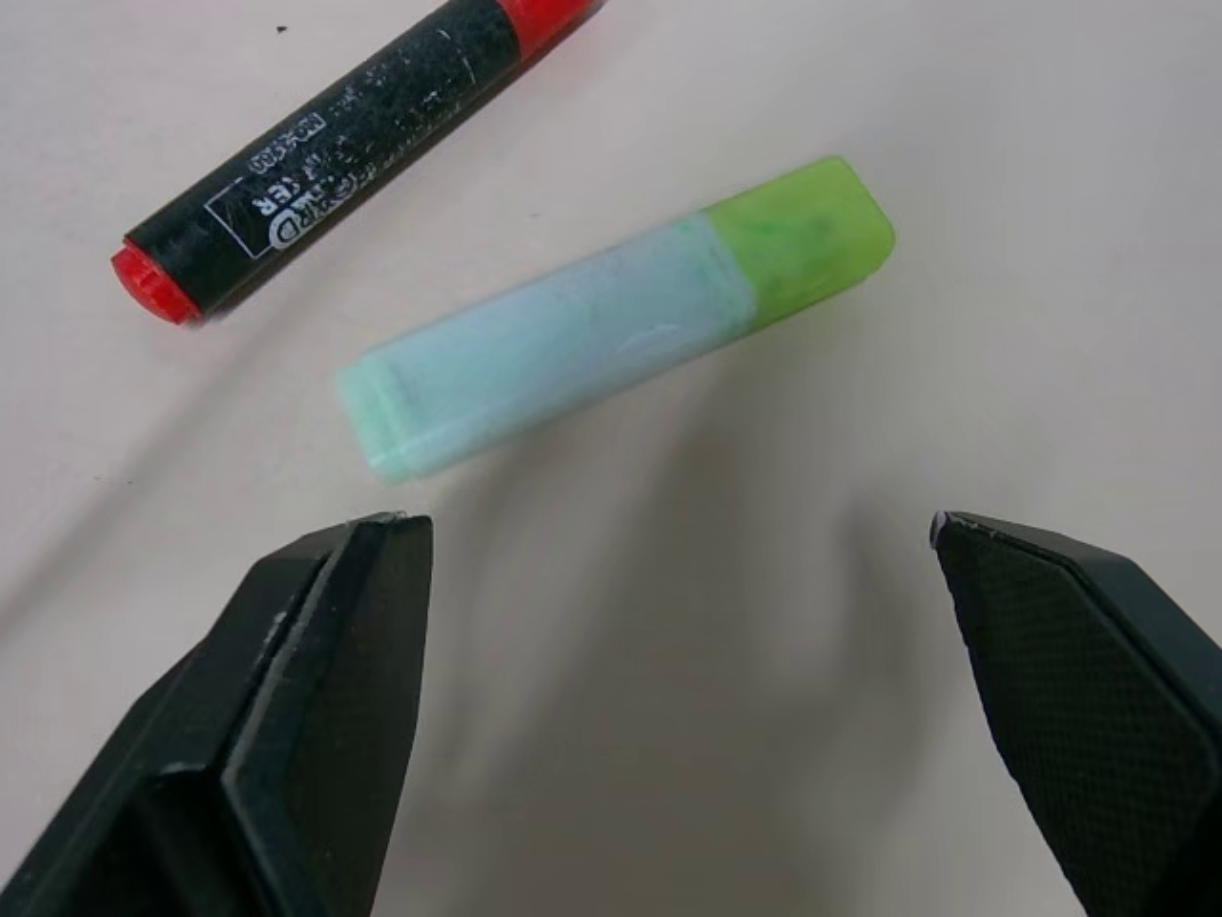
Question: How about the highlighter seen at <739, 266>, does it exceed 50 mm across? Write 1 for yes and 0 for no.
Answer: 0

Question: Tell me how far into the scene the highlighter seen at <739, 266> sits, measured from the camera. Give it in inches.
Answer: 5.8 in

